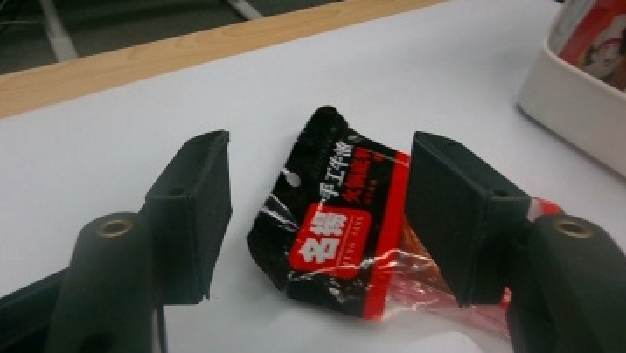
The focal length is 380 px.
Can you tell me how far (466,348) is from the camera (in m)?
0.168

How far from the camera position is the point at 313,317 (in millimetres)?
166

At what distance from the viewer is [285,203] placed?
186 millimetres

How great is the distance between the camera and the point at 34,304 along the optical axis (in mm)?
62

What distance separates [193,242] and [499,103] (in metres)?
0.292

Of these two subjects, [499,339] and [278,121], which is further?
[278,121]

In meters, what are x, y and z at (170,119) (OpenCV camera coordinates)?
(-0.089, -0.036, 0.234)

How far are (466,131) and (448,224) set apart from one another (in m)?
0.201

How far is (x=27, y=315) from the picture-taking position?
61mm

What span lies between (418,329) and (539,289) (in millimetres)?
111

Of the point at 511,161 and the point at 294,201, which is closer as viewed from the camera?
the point at 294,201

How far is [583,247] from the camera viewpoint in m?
0.069

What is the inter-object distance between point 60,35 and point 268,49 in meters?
1.406

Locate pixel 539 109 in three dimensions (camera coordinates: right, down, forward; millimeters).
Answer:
(163, -49, 279)

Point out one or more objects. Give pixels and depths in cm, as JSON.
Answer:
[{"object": "sachet", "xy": [345, 229], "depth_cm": 18.3}, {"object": "tray", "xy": [597, 116], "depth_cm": 25.0}]

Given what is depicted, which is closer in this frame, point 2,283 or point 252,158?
point 2,283

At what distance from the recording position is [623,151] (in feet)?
0.814

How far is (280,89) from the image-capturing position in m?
0.271
